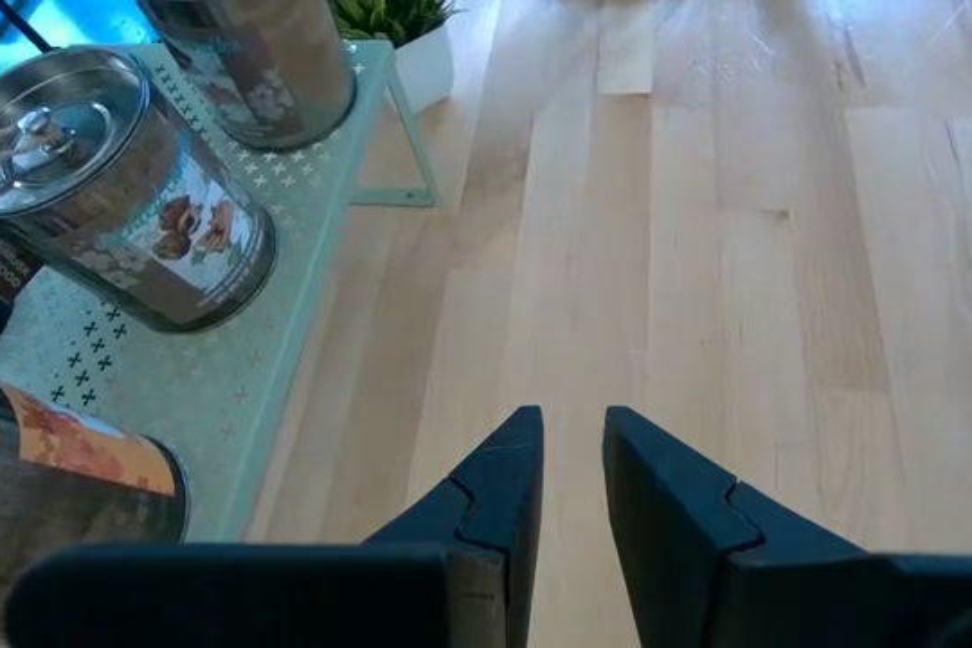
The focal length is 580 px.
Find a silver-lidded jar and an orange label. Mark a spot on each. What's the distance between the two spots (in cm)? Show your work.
Silver-lidded jar: pixel (112, 197), depth ≈ 19.3 cm
Orange label: pixel (69, 441), depth ≈ 17.8 cm
Difference in the image plane ≈ 7.9 cm
Depth difference = 19.3 - 17.8 = 1.5 cm
Distance = sqrt(difference in the image plane^2 + depth difference^2) = sqrt(7.9^2 + 1.5^2) = 8.0 cm
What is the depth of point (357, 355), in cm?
40.1
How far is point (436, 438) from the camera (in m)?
0.37
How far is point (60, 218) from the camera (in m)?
0.19
